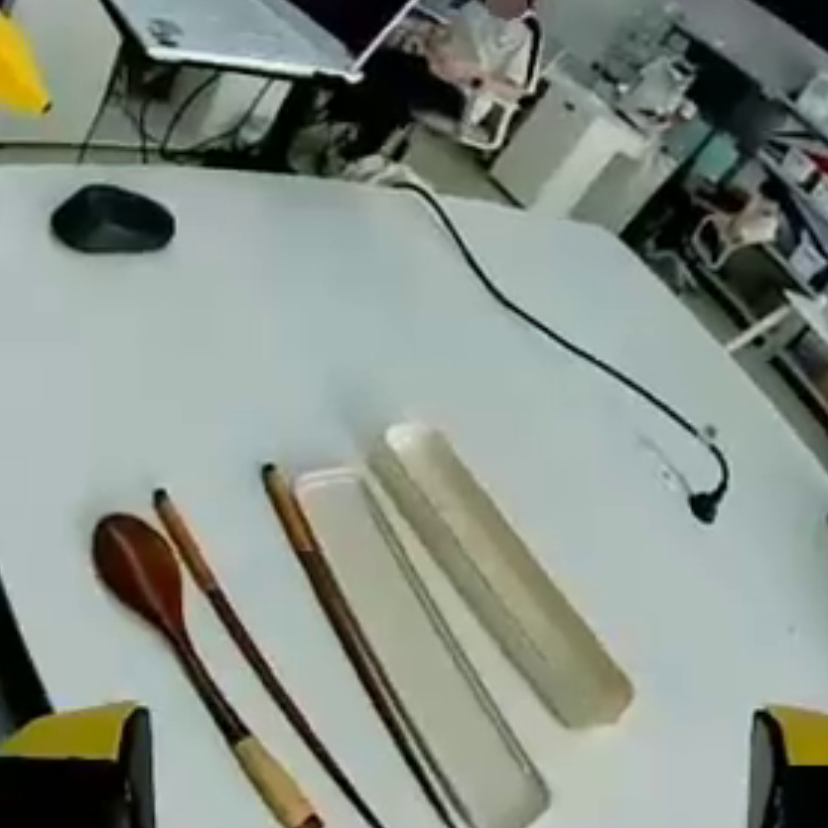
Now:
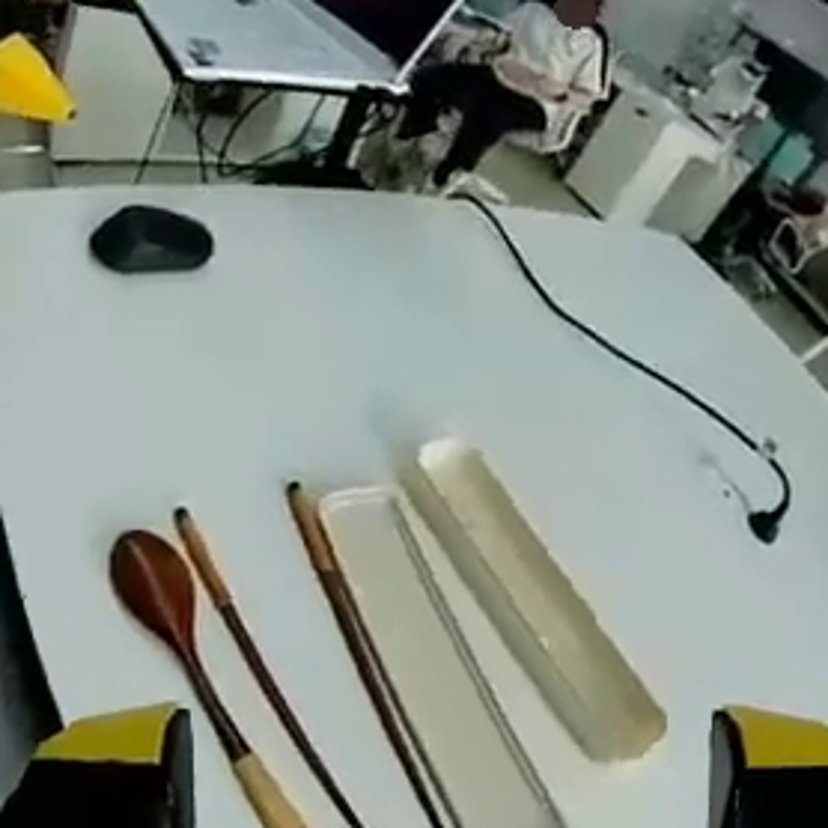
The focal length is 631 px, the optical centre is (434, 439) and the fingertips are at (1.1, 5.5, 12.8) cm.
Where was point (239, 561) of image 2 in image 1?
[221, 543]
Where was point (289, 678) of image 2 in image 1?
[281, 660]
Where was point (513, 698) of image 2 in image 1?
[492, 672]
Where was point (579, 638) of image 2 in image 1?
[549, 615]
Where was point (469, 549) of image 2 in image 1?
[441, 530]
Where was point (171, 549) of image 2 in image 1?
[153, 532]
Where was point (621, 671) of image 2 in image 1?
[589, 644]
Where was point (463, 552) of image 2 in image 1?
[434, 533]
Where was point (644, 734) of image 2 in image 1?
[613, 701]
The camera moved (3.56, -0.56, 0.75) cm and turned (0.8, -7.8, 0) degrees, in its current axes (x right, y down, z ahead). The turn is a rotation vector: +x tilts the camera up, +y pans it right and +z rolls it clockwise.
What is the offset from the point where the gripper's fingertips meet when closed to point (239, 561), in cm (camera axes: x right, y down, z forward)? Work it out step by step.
Match in image 1: (221, 543)
Lens distortion: small
With the camera's turn undone = (221, 543) rotated by (-0.8, 7.8, 0) degrees = (313, 548)
Shift in x = 313 − 239 = 74 px
Pixels from centre = 313 − 434 = -121 px
Depth = (focal length × move right − pixels from centre × move ahead) ÷ shift = (631 × 3.56 − (-121) × 0.75) ÷ 74 = (2246.36 − (-90.75)) ÷ 74 = 2337.11 ÷ 74 = 31.6 cm
Right of the camera ≈ -10.2 cm
Down from the camera ≈ 6.4 cm
Offset = (right, down, depth) − fingertips = (-10.2, 6.4, 31.6) − (1.1, 5.5, 12.8) = (-11.3, 0.9, 18.8) cm
Between the fingers? no
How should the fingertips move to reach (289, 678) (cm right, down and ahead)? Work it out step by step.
Match in image 1: (281, 660)
Lens distortion: significant, but it mostly cancels in the depth
With the camera's turn undone = (281, 660) rotated by (-0.8, 7.8, 0) degrees = (369, 665)
Shift in x = 369 − 289 = 80 px
Pixels from centre = 369 − 434 = -65 px
Depth = (focal length × move right − pixels from centre × move ahead) ÷ shift = (631 × 3.56 − (-65) × 0.75) ÷ 80 = (2246.36 − (-48.75)) ÷ 80 = 2295.11 ÷ 80 = 28.7 cm
Right of the camera ≈ -7.1 cm
Down from the camera ≈ 11.8 cm
Offset = (right, down, depth) − fingertips = (-7.1, 11.8, 28.7) − (1.1, 5.5, 12.8) = (-8.2, 6.3, 15.9) cm
Between the fingers? no
